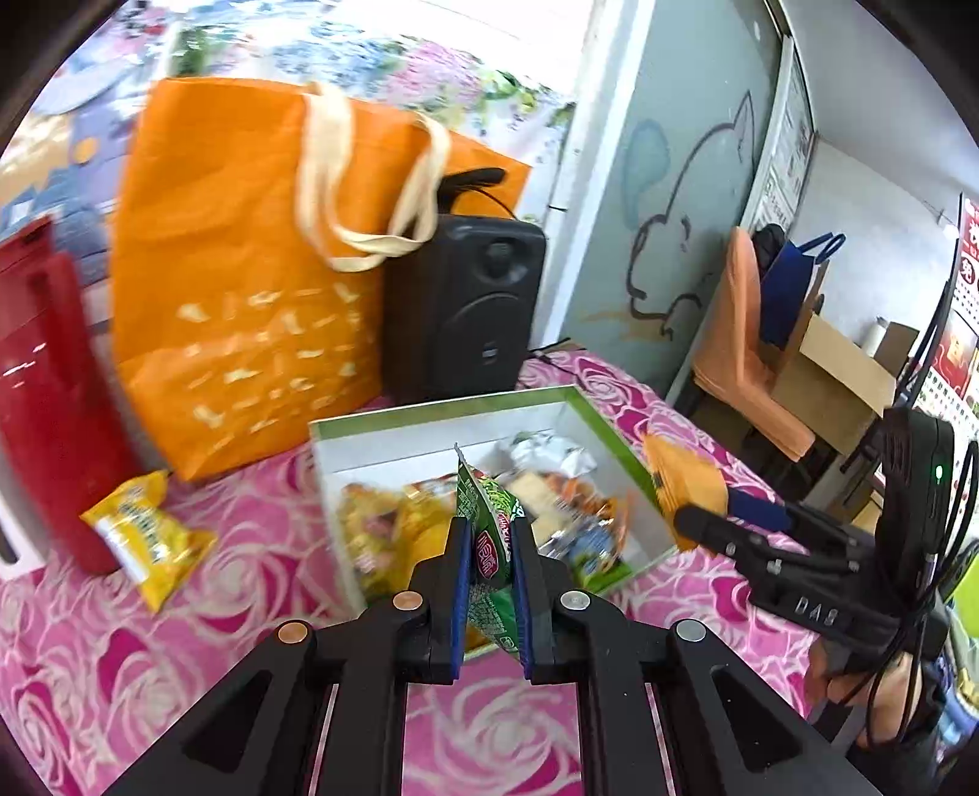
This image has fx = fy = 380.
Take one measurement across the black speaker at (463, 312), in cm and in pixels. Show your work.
Real size ≈ 14.9 cm
Edge pixels: (383, 299), (532, 325)
Size in pixels = √((532 - 383)² + (325 - 299)²) = 151 px
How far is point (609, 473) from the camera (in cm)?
38.1
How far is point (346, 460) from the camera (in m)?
0.33
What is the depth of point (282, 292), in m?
0.26
